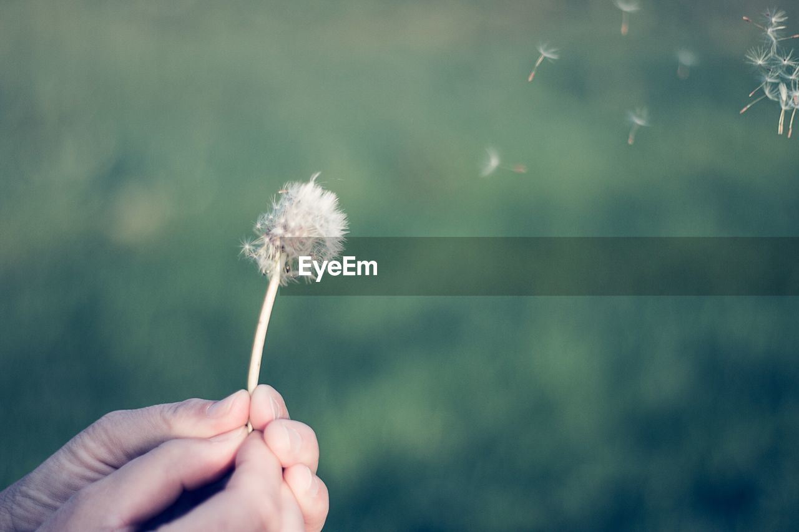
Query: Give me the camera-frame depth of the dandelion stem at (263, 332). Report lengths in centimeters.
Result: 31.0 cm
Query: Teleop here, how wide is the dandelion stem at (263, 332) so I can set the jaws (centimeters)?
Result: 0.4 cm
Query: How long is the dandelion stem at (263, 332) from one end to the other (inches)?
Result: 2.5 in
